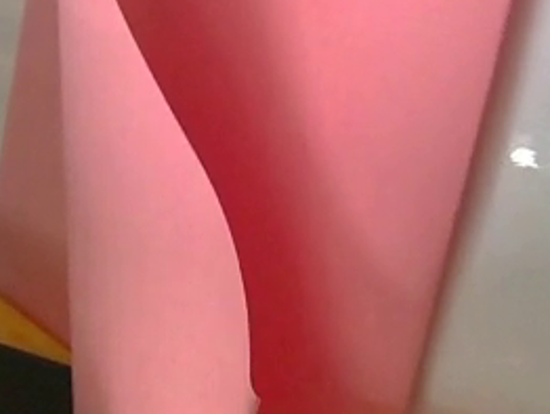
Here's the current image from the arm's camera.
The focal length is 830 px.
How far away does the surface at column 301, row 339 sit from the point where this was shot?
Estimated at 10.7 cm.
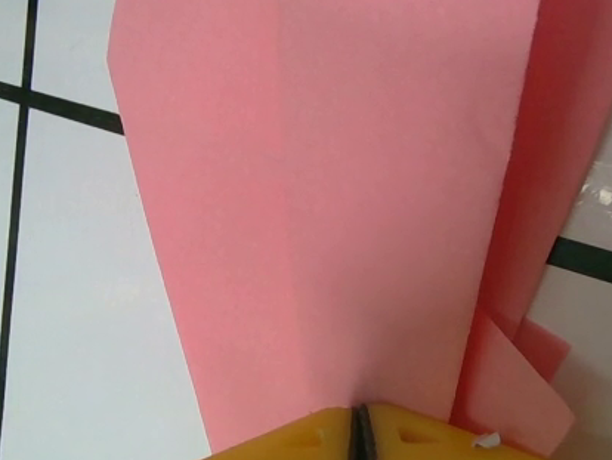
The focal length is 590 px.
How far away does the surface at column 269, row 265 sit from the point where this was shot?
Estimated at 9.8 cm.
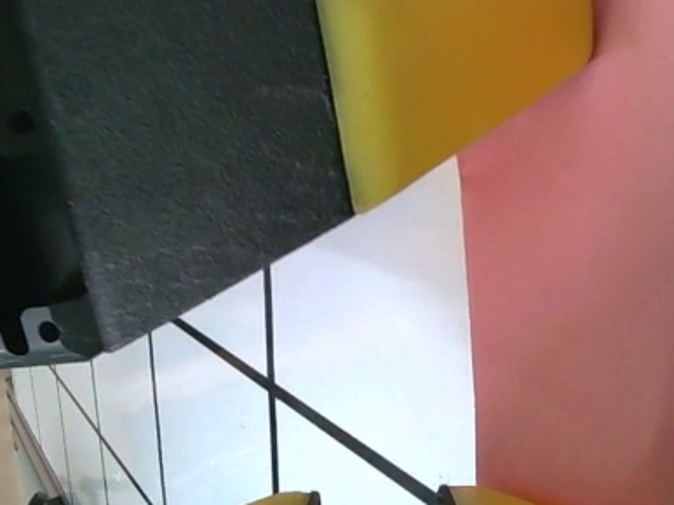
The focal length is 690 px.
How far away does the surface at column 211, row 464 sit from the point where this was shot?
Estimated at 23.3 cm.
